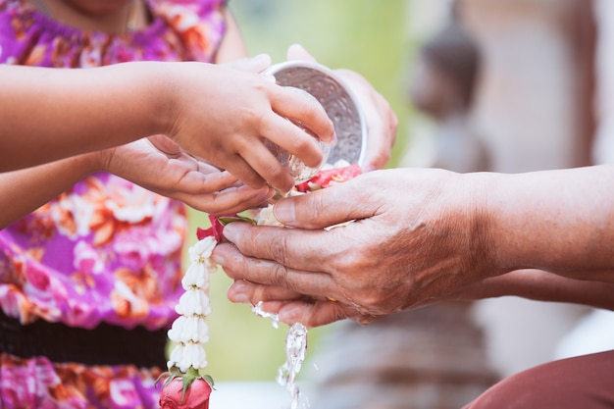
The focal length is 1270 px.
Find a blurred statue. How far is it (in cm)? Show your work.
Pixel: (450, 98)
Endpoints: (442, 29), (460, 171)
Apparent size = sqrt((460 - 442)^2 + (171 - 29)^2) = 143 px
Actual size: about 42.0 cm
Depth = focal length * actual size / apparent size = 1270 * 42.0 / 143 = 373.0 cm
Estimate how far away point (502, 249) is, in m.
1.89
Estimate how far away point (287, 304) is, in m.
2.02
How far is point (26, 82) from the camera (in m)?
1.69
